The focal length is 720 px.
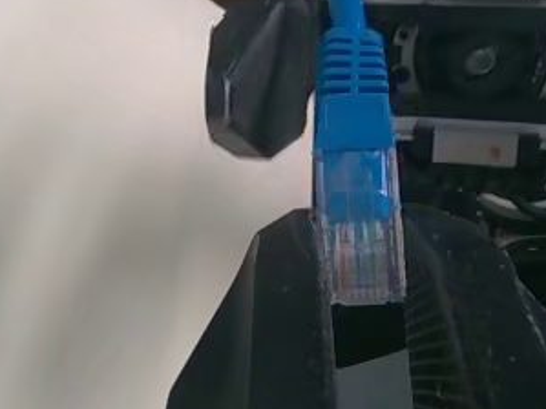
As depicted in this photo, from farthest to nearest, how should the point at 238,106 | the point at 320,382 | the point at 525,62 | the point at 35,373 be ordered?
the point at 35,373, the point at 525,62, the point at 238,106, the point at 320,382

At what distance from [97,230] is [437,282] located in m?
0.255

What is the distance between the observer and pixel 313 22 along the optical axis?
0.454 feet

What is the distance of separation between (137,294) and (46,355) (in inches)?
2.15

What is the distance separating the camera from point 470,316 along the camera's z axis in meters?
0.070

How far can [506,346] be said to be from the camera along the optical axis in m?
0.067

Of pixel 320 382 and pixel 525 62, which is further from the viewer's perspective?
pixel 525 62

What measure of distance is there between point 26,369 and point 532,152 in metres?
0.179

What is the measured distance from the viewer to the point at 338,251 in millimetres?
91

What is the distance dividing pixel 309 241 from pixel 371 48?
36 millimetres

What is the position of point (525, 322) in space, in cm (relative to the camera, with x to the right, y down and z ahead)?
(2.4, 1.1, 6.9)

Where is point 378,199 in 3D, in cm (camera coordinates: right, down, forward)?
(1.4, -0.1, 9.3)

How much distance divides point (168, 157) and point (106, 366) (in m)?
0.145

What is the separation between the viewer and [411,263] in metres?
0.086

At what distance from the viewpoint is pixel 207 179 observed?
395mm

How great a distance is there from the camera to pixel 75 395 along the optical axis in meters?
0.251

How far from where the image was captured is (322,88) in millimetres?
103

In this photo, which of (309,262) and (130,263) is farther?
(130,263)

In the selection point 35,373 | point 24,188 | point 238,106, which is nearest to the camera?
point 238,106

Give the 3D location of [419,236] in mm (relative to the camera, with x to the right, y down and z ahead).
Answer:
(17, 4, 86)

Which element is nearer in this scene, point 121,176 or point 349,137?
point 349,137

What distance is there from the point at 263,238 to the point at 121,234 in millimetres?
244

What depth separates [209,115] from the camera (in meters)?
0.126
